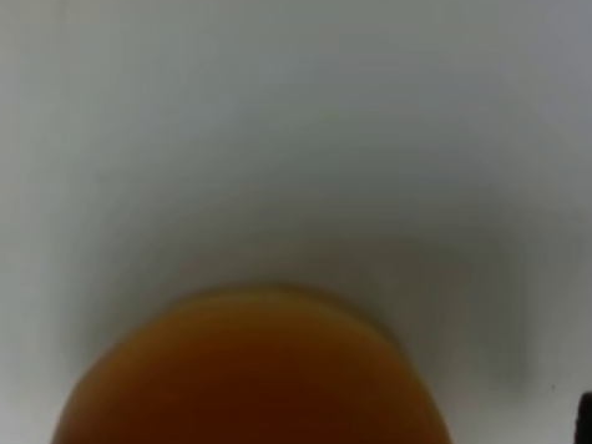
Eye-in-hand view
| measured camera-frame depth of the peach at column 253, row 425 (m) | 0.11 |
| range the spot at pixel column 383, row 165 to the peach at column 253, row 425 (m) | 0.05 |
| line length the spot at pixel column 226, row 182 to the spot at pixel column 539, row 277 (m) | 0.06 |
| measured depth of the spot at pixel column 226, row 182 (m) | 0.14 |
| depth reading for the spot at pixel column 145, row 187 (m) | 0.14 |
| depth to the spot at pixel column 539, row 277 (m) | 0.14 |
